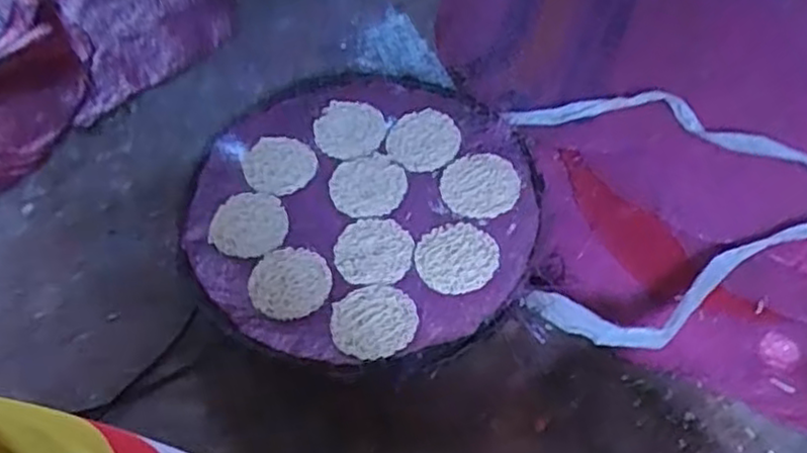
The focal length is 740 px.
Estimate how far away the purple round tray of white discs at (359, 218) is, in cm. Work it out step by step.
Edges: (181, 224), (539, 222)
True span ≈ 36.3 cm
Span in the image = sqrt((539 - 181)^2 + (224 - 222)^2) = 358 px
Distance from the camera = focal length * true span / span in the image = 740 * 36.3 / 358 = 75.0 cm
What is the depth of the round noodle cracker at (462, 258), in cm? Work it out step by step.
Edges: (414, 258), (499, 258)
True span ≈ 8.0 cm
Span in the image = 499 - 414 = 85 px
Distance from the camera = focal length * true span / span in the image = 740 * 8.0 / 85 = 69.6 cm
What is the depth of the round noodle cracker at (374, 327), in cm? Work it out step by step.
Edges: (330, 321), (419, 321)
True span ≈ 8.1 cm
Span in the image = 419 - 330 = 89 px
Distance from the camera = focal length * true span / span in the image = 740 * 8.1 / 89 = 67.3 cm
